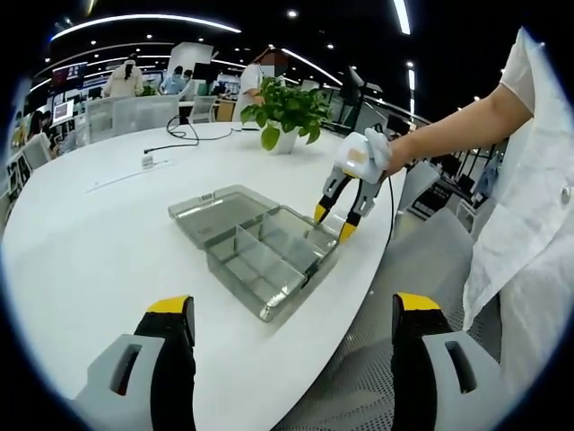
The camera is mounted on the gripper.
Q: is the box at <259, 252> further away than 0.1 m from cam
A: yes
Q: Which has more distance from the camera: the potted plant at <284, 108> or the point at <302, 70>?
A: the point at <302, 70>
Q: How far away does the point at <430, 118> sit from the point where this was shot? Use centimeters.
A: approximately 367.1 cm
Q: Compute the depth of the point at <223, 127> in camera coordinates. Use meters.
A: approximately 1.017 m
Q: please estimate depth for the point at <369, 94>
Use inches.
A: approximately 171.1 in
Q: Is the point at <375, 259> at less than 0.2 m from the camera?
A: no
